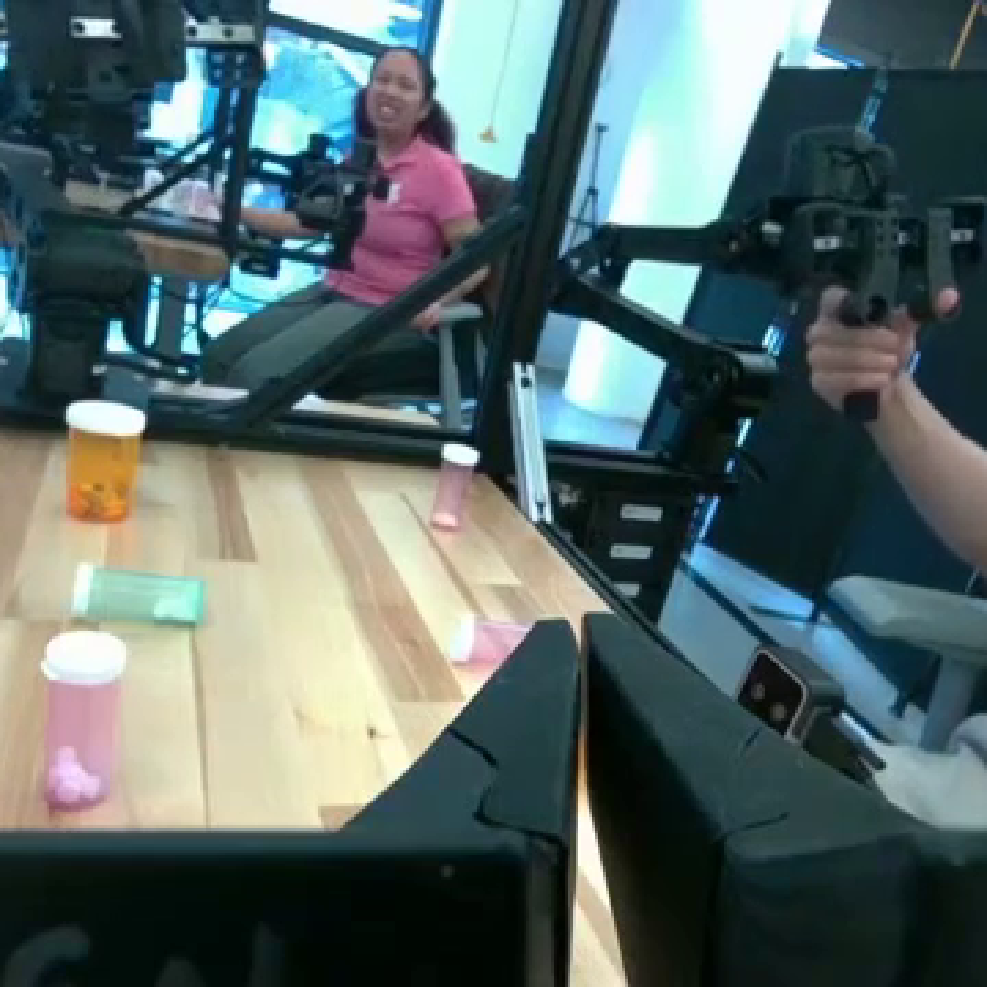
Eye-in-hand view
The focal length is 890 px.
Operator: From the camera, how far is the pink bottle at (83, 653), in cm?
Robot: 31.6
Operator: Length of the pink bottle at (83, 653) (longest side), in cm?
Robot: 6.6
